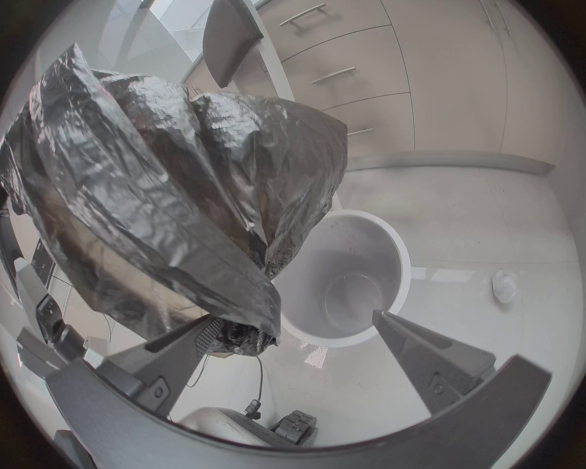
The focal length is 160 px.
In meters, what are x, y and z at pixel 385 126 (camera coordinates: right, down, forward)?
(0.331, -0.385, 0.446)

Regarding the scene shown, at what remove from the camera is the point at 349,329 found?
0.357m

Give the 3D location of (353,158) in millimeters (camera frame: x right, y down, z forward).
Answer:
(261, -328, 613)

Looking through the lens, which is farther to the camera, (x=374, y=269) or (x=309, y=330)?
(x=374, y=269)

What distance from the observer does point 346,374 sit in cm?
29.9

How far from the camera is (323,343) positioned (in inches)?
6.84

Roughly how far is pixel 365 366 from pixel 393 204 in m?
0.523

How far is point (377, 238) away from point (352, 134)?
18.37 inches

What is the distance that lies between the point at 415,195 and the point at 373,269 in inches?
14.31

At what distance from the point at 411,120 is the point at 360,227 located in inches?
18.76

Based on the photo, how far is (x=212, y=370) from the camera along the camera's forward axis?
0.425 meters

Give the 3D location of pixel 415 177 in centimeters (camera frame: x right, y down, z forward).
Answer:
(50.8, -23.5, 52.8)

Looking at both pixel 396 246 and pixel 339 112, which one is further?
pixel 339 112

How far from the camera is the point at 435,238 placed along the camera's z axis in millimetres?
377

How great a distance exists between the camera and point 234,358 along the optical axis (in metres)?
0.443

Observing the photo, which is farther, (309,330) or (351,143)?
(351,143)

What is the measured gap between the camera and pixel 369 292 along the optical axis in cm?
38.8

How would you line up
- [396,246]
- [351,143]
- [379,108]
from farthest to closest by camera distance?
[351,143] > [379,108] > [396,246]

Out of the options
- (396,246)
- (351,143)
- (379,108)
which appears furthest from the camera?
(351,143)

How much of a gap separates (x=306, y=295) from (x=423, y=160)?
71.7cm

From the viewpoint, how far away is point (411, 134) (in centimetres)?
42.5

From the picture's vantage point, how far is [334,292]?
1.442 ft

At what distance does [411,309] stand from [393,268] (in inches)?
8.06
